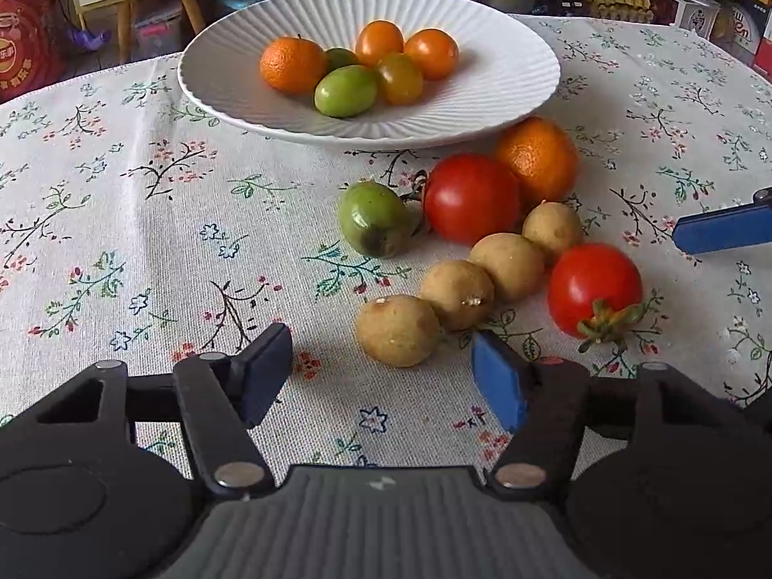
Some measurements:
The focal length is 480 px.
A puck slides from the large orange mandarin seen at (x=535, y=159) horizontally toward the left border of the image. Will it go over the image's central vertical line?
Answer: Yes.
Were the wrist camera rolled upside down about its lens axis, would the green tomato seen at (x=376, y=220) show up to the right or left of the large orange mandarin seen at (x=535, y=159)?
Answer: Right.
